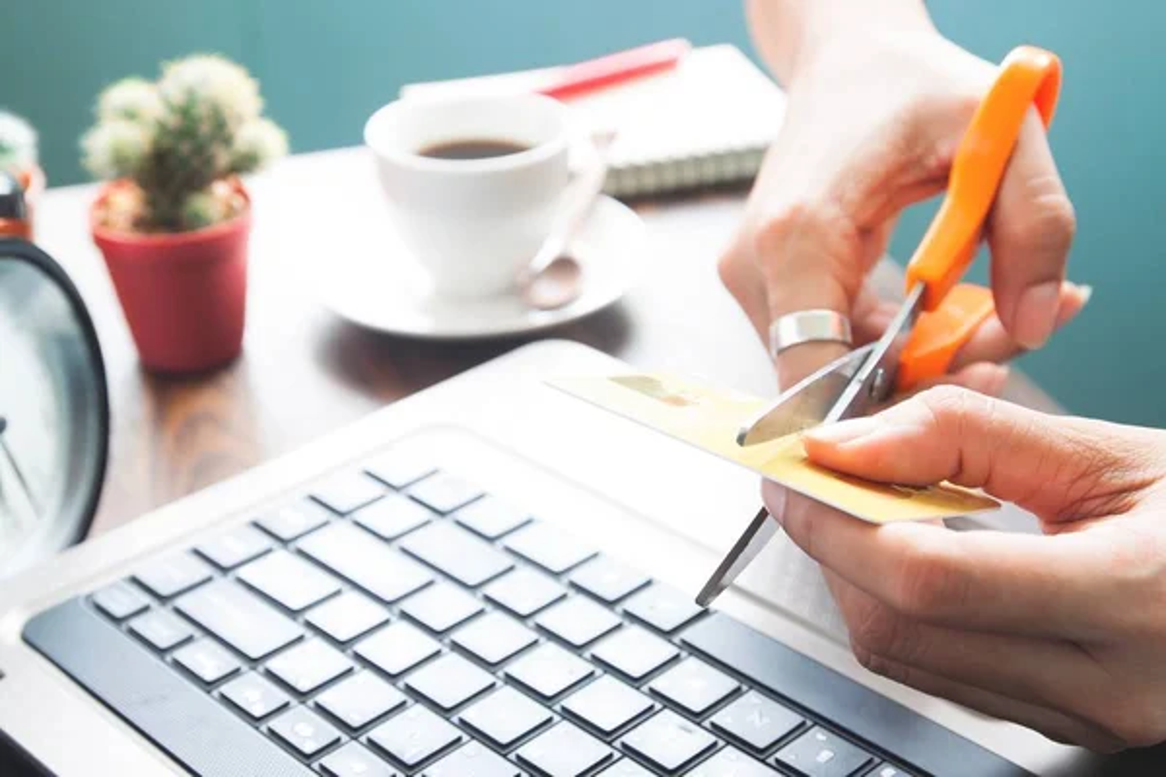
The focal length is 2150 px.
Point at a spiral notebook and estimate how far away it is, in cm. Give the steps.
Location: (665, 119)
Opposite edges: (401, 96), (778, 127)
Apparent size = sqrt((778 - 401)^2 + (127 - 96)^2) = 378 px
Physical size ≈ 18.1 cm
Distance from the camera = focal length * physical size / apparent size = 2150 * 18.1 / 378 = 102.9 cm
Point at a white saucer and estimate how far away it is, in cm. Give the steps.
Location: (432, 317)
Opposite edges: (323, 302), (642, 263)
Apparent size = sqrt((642 - 323)^2 + (302 - 263)^2) = 321 px
Physical size ≈ 13.6 cm
Distance from the camera = focal length * physical size / apparent size = 2150 * 13.6 / 321 = 91.1 cm
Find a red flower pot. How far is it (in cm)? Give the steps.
Location: (179, 290)
Opposite edges: (111, 183), (226, 362)
Apparent size = sqrt((226 - 111)^2 + (362 - 183)^2) = 213 px
Physical size ≈ 8.3 cm
Distance from the camera = focal length * physical size / apparent size = 2150 * 8.3 / 213 = 83.8 cm
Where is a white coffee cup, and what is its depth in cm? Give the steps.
Location: (471, 191)
Opposite edges: (463, 98), (482, 296)
Apparent size = sqrt((482 - 463)^2 + (296 - 98)^2) = 199 px
Physical size ≈ 8.2 cm
Distance from the camera = focal length * physical size / apparent size = 2150 * 8.2 / 199 = 88.6 cm
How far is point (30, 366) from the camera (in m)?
0.731
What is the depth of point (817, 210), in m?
0.808
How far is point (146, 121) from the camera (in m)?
0.820
